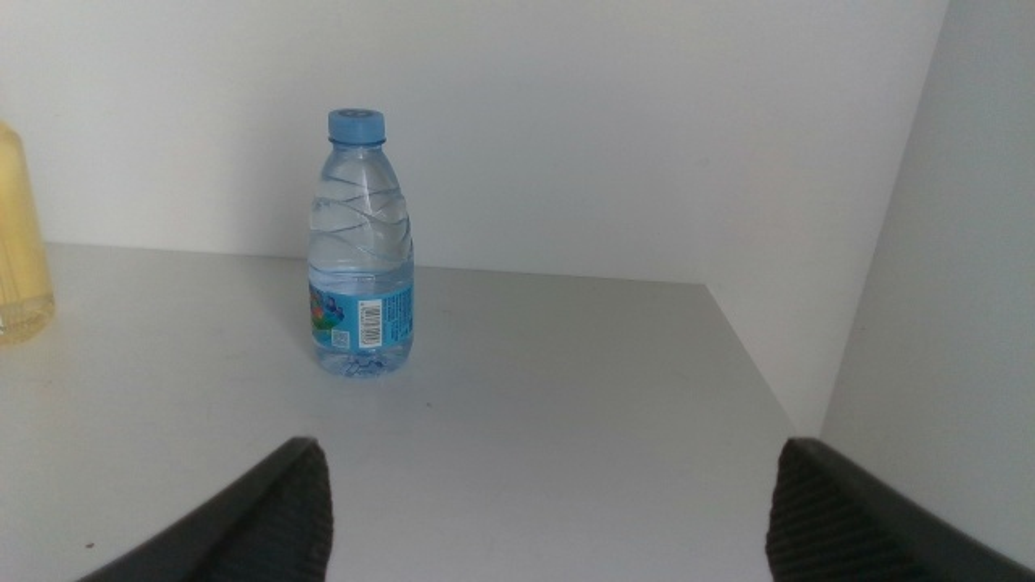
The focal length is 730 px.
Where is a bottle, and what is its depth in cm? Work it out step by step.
Position in the image: (361, 244)
Endpoints: (361, 110), (361, 375)
Size in pixels = 375 − 110 = 265 px
Real size ≈ 17.1 cm
Distance from the camera = focal length × real size ÷ size in pixels = 730 × 17.1 ÷ 265 = 47.1 cm
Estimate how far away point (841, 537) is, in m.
0.096
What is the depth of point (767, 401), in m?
0.508
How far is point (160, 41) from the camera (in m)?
0.585
